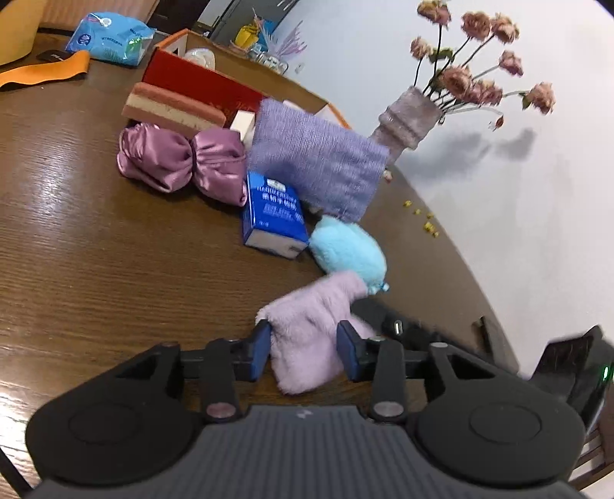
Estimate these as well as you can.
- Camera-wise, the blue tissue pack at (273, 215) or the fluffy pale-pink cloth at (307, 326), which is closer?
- the fluffy pale-pink cloth
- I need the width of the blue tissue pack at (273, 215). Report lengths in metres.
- 0.055 m
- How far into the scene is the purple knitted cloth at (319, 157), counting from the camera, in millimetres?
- 260 mm
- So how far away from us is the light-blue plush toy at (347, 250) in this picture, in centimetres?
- 25.8 cm
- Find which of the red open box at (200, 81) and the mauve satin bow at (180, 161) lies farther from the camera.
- the red open box
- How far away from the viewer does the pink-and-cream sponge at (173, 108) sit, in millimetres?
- 214 mm
